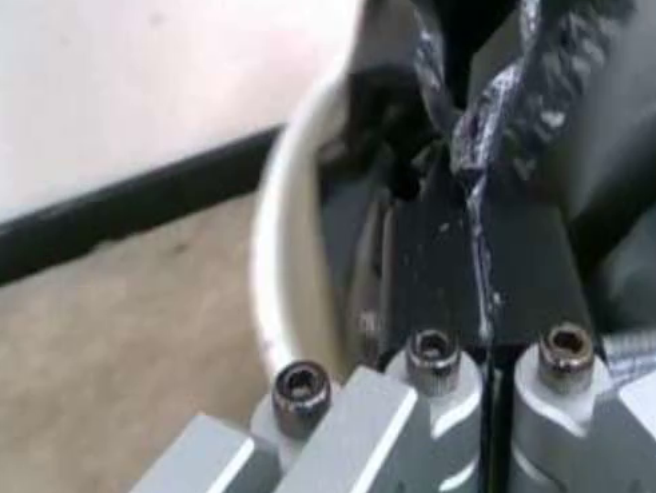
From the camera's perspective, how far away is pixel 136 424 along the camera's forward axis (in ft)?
1.884

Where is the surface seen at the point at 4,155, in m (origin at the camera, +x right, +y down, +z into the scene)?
(-0.290, -0.063, 0.624)

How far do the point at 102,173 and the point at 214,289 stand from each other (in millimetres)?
143

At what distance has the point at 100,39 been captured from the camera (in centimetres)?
57.6

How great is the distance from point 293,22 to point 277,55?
0.031 m

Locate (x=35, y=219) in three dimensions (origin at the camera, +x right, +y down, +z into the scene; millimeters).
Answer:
(-282, -21, 672)

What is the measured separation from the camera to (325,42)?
63.4 centimetres

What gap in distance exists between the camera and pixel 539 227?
4.95 inches

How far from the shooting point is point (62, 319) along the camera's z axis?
64.6 centimetres

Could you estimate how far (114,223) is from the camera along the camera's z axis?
687 mm

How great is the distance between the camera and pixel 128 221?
688 millimetres

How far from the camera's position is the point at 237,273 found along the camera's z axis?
64.4cm

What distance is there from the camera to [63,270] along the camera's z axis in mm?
680

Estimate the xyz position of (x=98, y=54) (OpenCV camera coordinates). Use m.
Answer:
(-0.197, -0.126, 0.584)
